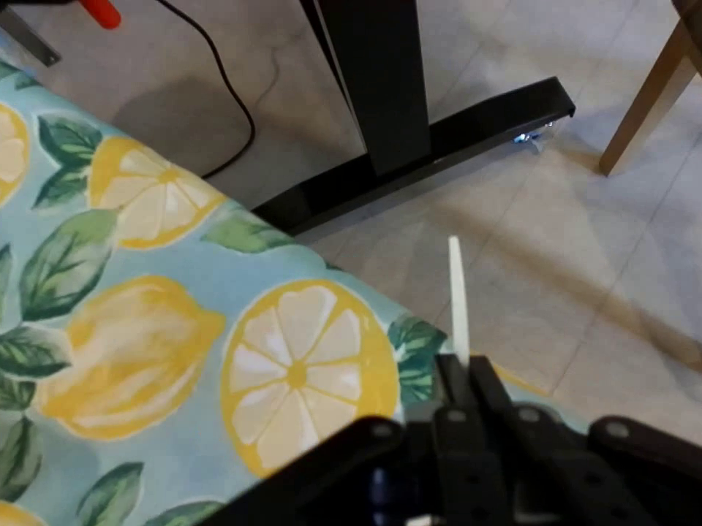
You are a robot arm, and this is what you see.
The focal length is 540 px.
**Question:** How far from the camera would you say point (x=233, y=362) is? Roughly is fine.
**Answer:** It's 0.21 m away.

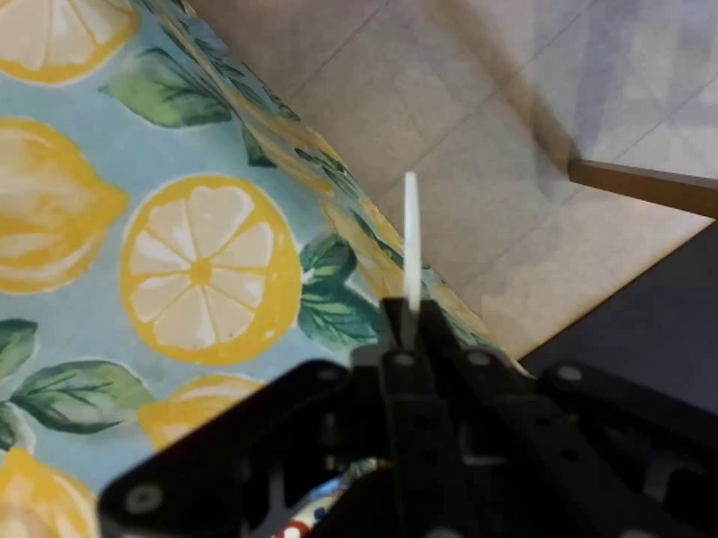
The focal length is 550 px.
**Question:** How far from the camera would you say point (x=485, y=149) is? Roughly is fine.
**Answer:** It's 0.95 m away.

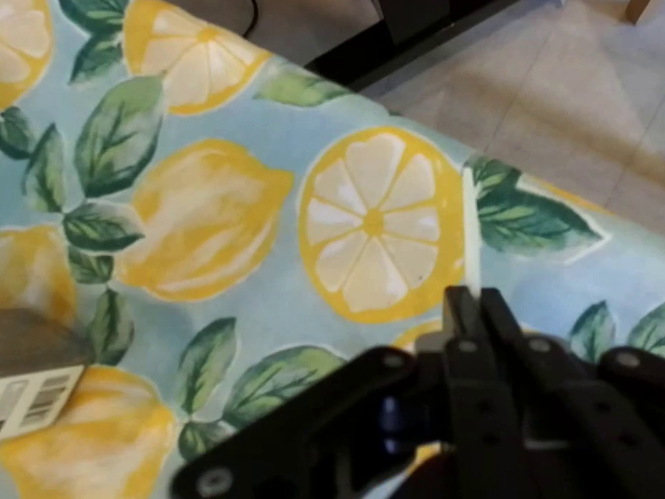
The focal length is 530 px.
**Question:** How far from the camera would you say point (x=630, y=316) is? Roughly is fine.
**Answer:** It's 0.18 m away.

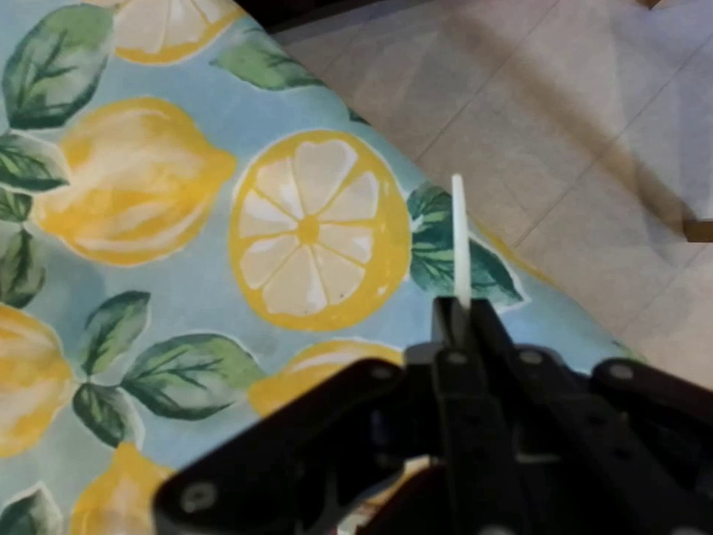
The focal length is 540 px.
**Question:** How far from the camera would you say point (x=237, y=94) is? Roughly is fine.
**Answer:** It's 0.21 m away.

